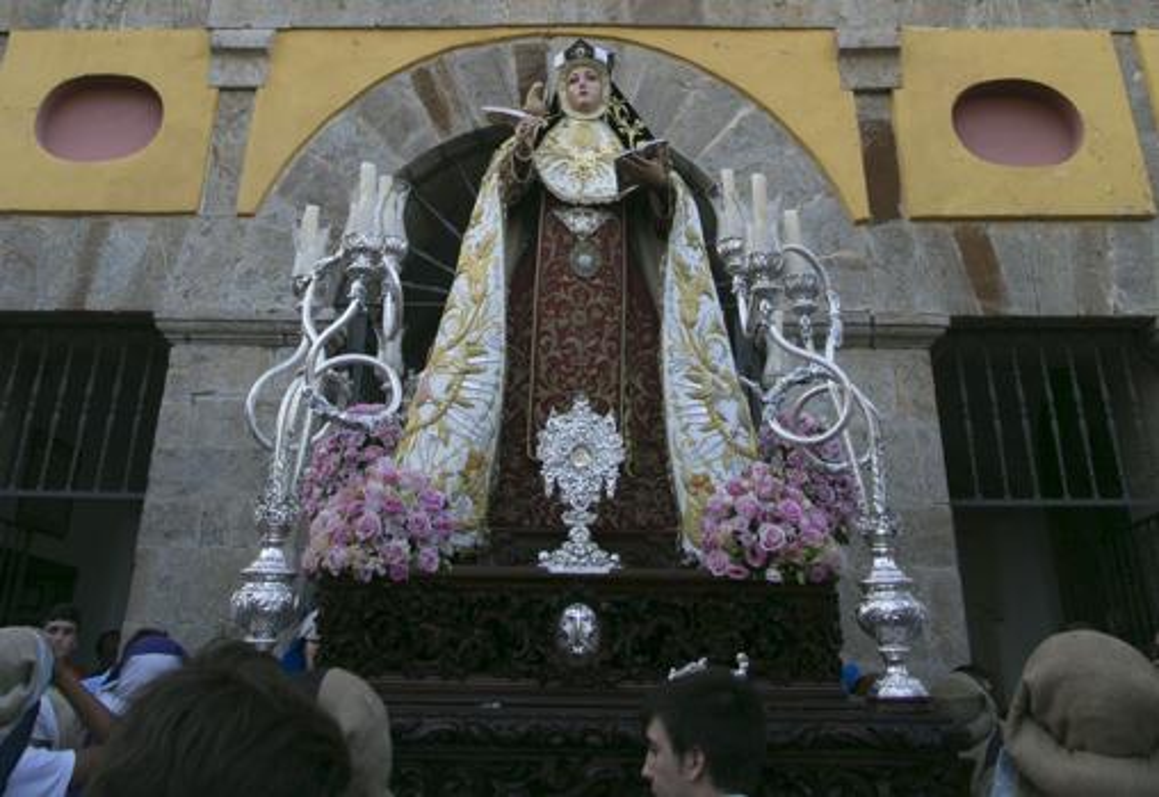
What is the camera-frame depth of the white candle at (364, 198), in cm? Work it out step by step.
Edges: (368, 161), (360, 235)
Physical span across the view ≈ 28.5 cm
Span in the image = √((368 - 360)² + (235 - 161)²) = 74 px
Focal length ≈ 1020 px
Depth = focal length · physical span / span in the image = 1020 · 28.5 / 74 = 392.8 cm
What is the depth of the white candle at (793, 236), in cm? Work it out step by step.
Edges: (789, 208), (796, 271)
Physical span across the view ≈ 25.9 cm
Span in the image = √((796 - 789)² + (271 - 208)²) = 63 px
Depth = focal length · physical span / span in the image = 1020 · 25.9 / 63 = 419.3 cm
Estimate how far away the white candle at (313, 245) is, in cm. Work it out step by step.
Edges: (315, 205), (308, 276)
Physical span across the view ≈ 28.2 cm
Span in the image = √((315 - 308)² + (276 - 205)²) = 71 px
Depth = focal length · physical span / span in the image = 1020 · 28.2 / 71 = 405.1 cm
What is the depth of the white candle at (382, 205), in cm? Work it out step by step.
Edges: (386, 174), (382, 234)
Physical span across the view ≈ 24.1 cm
Span in the image = √((386 - 382)² + (234 - 174)²) = 60 px
Depth = focal length · physical span / span in the image = 1020 · 24.1 / 60 = 409.7 cm
